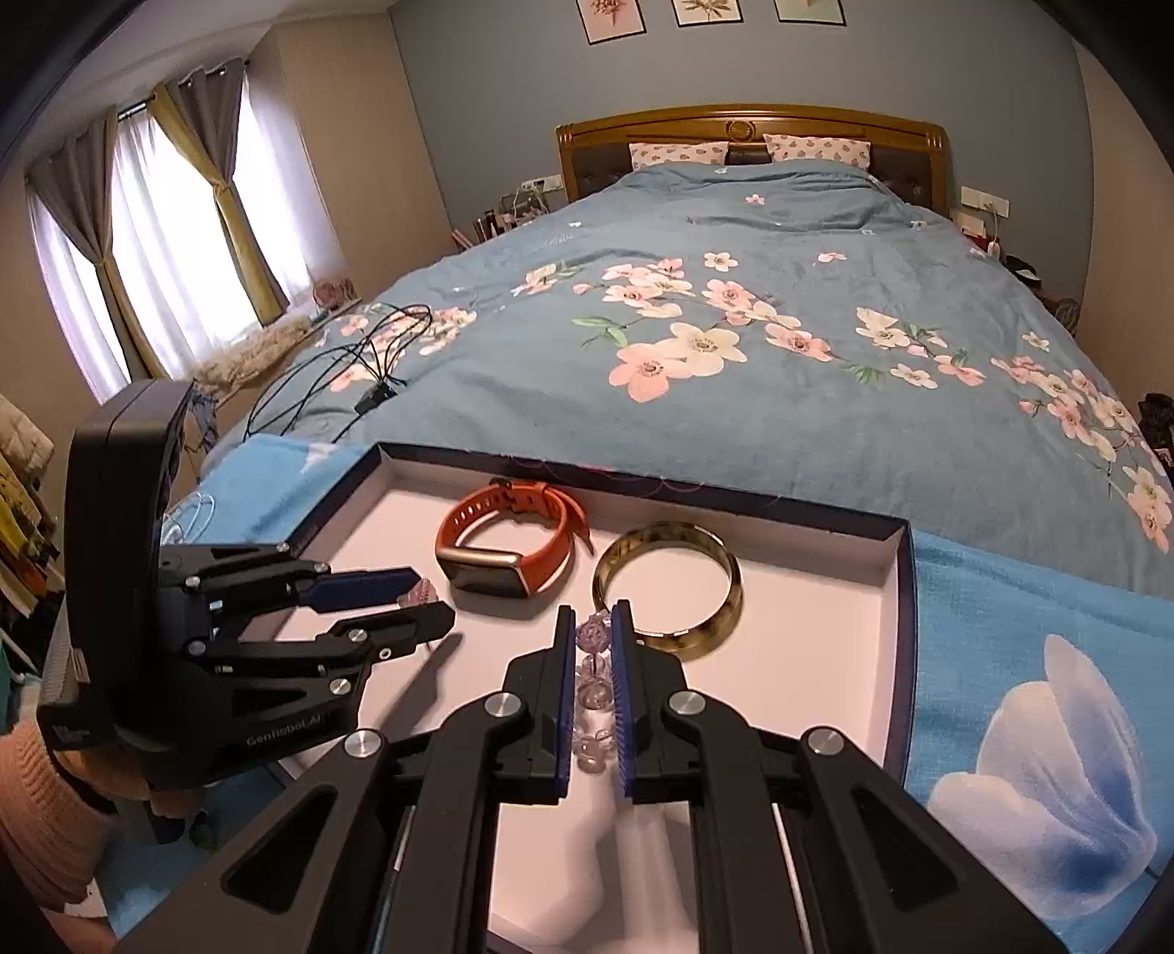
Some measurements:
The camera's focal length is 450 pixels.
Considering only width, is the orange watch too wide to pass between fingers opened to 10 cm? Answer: No.
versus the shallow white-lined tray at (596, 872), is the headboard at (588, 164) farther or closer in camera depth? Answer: Farther.
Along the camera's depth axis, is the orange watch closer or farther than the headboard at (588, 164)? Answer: Closer.
